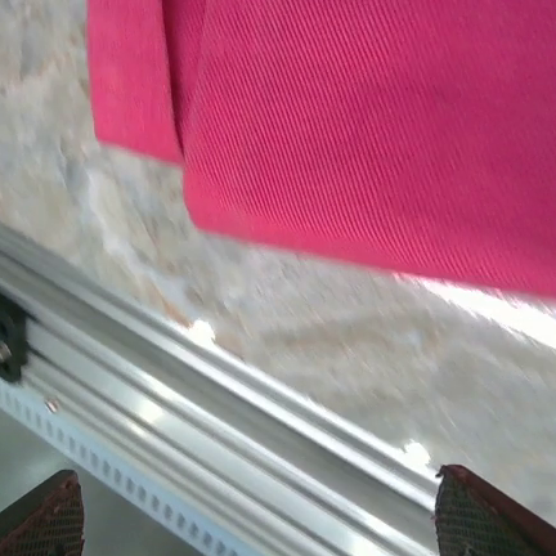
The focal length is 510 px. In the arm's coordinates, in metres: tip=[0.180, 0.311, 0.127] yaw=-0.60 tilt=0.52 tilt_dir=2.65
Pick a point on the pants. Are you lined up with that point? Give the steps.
Pants: at (412, 142)
Where the gripper would land: (418, 267)
Offset right in the image ~ -0.002 m
Offset up in the image ~ 0.049 m
Image right, in the arm's axes = (cos(yaw), sin(yaw)) = (cos(-0.60), sin(-0.60)) = (0.825, -0.565)
Image up, in the arm's axes = (-sin(yaw), cos(yaw)) = (0.565, 0.825)
Move = offset right * image right + offset up * image up = -0.002 * (0.825, -0.565) + 0.049 * (0.565, 0.825) = (0.026, 0.042) m
Target = tip + move = (0.180, 0.311) + (0.026, 0.042) = (0.206, 0.353) m
Distance to move = sqrt(0.026**2 + 0.042**2) = 0.049 m
Lined up (within 0.02 m)? 0.049 >= 0.02, so no
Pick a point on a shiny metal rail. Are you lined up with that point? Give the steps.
Shiny metal rail: at (219, 399)
Where the gripper would land: (418, 267)
Offset right in the image ~ -0.090 m
Offset up in the image ~ -0.095 m
Image right, in the arm's axes = (cos(yaw), sin(yaw)) = (cos(-0.60), sin(-0.60)) = (0.825, -0.565)
Image up, in the arm's axes = (-sin(yaw), cos(yaw)) = (0.565, 0.825)
Move = offset right * image right + offset up * image up = -0.090 * (0.825, -0.565) + (-0.095) * (0.565, 0.825) = (-0.128, -0.028) m
Target = tip + move = (0.180, 0.311) + (-0.128, -0.028) = (0.052, 0.283) m
Distance to move = sqrt((-0.128)**2 + (-0.028)**2) = 0.131 m
Lined up (within 0.02 m)? 0.131 >= 0.02, so no
